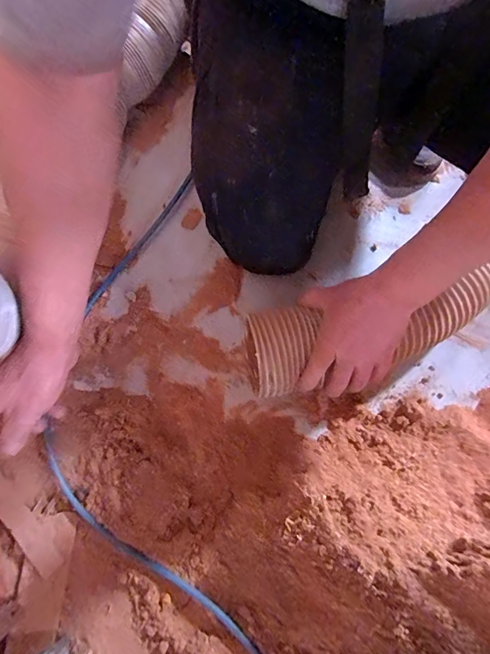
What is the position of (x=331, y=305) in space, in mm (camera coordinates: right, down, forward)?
(96, -24, 438)

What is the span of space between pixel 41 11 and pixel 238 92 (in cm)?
23.5

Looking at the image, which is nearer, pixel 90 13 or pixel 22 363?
pixel 90 13

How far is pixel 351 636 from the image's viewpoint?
375 millimetres

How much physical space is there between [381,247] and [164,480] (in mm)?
453

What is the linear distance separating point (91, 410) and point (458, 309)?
0.472 metres

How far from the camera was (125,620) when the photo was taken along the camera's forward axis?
441mm

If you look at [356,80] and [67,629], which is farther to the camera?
[67,629]

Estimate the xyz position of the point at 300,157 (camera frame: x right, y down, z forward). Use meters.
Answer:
(0.061, -0.189, 0.437)

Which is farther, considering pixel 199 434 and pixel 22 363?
pixel 199 434

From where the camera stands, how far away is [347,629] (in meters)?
0.377

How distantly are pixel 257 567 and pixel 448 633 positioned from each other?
0.604ft

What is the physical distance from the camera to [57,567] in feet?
1.463

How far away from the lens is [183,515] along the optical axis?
46.4 cm

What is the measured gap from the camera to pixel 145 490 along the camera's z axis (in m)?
0.468

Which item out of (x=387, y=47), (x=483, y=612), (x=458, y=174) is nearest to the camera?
(x=483, y=612)

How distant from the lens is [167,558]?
0.455 m

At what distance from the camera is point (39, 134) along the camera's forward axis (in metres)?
0.279

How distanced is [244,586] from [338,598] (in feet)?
0.343

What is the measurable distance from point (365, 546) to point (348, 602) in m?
0.053

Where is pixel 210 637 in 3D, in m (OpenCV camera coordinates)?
(-0.037, 0.336, 0.426)

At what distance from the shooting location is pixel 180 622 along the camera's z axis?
17.12 inches

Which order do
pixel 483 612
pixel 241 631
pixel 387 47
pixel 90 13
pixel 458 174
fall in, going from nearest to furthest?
pixel 90 13 → pixel 483 612 → pixel 387 47 → pixel 241 631 → pixel 458 174
